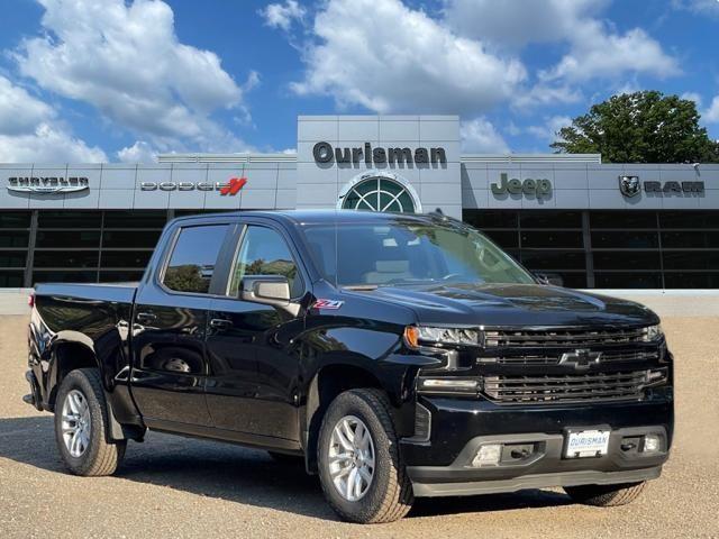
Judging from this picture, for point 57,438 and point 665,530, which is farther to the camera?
point 57,438

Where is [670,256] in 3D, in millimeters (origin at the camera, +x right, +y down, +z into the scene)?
(15108, -628, 41156)

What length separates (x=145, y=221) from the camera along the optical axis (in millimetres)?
41062

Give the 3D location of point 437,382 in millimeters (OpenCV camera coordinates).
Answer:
(415, 600, 4500)

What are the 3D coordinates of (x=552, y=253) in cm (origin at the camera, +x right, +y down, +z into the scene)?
(936, -79, 4112)

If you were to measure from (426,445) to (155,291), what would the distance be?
300cm

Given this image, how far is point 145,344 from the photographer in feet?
21.3

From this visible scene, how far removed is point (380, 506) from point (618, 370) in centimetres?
156

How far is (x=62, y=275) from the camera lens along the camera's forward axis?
41250mm

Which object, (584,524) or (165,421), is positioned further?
(165,421)

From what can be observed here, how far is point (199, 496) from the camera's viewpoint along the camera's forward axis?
6066mm

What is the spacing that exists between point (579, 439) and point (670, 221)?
3975cm

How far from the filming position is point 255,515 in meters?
5.30

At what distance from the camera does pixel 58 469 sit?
24.3 feet

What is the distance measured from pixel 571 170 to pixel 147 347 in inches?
1455

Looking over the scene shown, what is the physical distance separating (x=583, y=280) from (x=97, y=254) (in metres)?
23.6

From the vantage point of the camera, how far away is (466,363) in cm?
450

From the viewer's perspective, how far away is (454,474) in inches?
178

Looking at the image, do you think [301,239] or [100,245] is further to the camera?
[100,245]

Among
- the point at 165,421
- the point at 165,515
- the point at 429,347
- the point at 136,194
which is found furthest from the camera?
the point at 136,194

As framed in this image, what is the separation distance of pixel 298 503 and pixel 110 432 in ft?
6.48

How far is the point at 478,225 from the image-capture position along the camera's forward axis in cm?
4109

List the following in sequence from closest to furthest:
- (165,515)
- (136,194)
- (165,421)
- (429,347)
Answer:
(429,347) < (165,515) < (165,421) < (136,194)
